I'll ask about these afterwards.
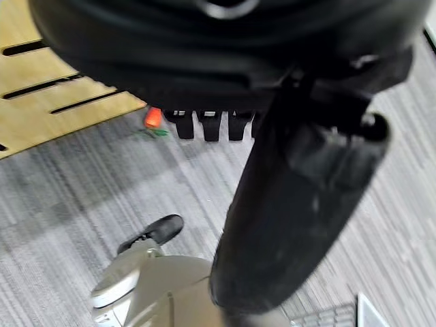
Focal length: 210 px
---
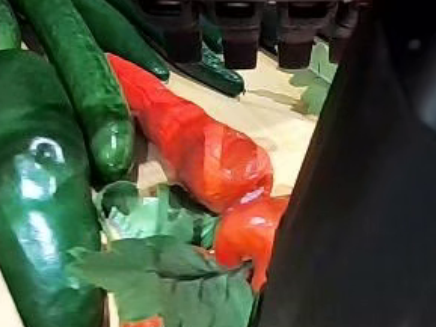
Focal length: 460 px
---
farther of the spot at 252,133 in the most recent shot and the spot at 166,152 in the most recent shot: spot at 252,133 in the most recent shot
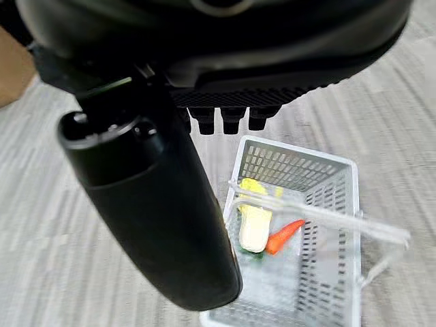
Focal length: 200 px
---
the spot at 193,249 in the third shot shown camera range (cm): 8
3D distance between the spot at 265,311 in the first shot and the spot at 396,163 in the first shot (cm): 140
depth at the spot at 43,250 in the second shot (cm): 18
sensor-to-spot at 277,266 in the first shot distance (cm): 6
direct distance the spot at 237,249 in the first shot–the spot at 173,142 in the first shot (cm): 67
